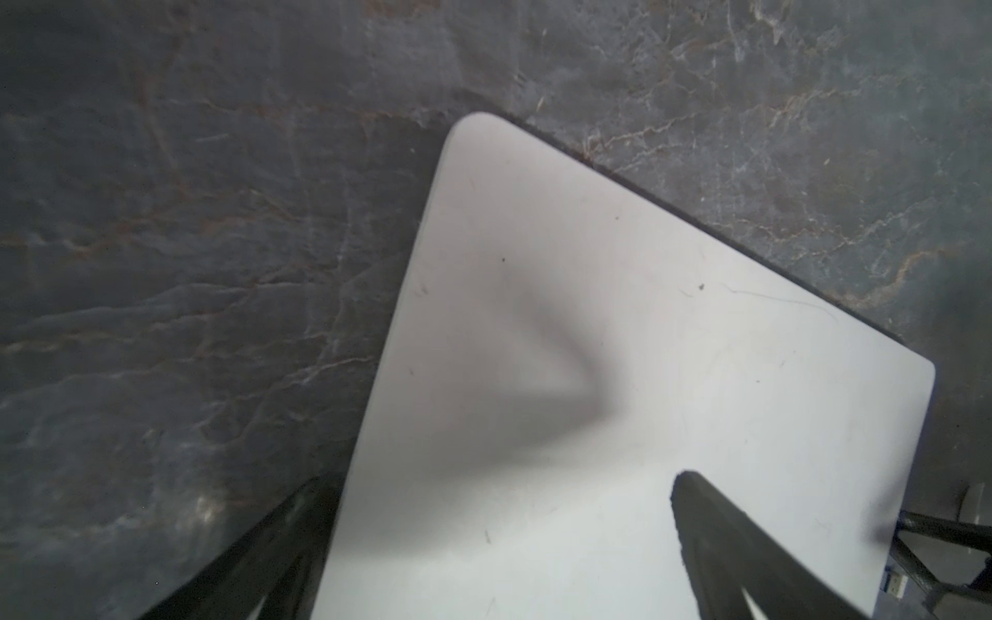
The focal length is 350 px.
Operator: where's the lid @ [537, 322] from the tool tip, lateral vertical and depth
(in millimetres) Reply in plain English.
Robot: Roughly 12 mm to the right, 32 mm up and 35 mm forward.
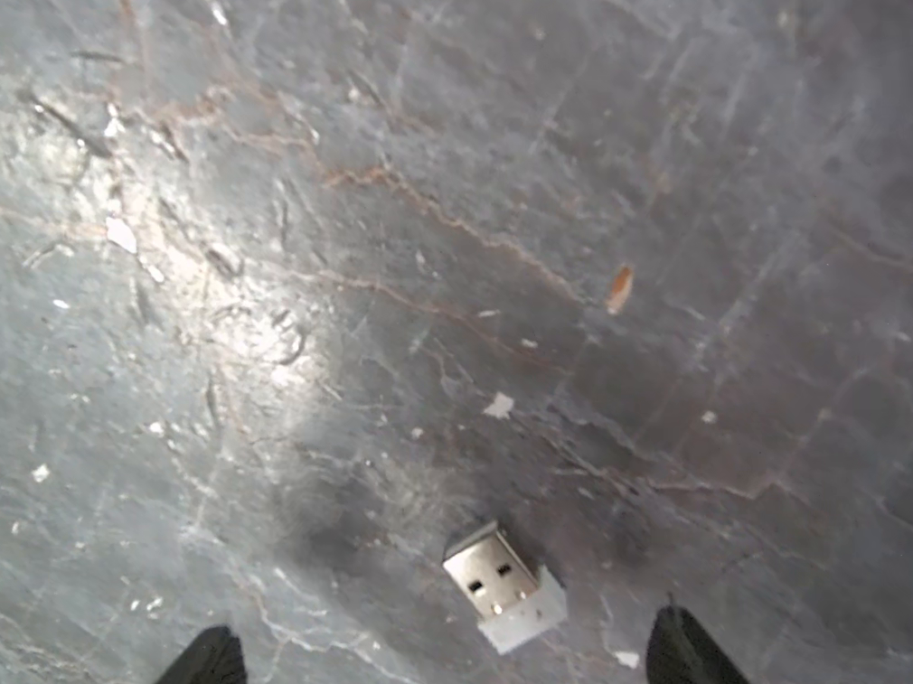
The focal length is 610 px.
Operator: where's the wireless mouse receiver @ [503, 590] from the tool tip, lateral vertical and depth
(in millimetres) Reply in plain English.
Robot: Roughly 12 mm to the right, 1 mm up and 15 mm forward.
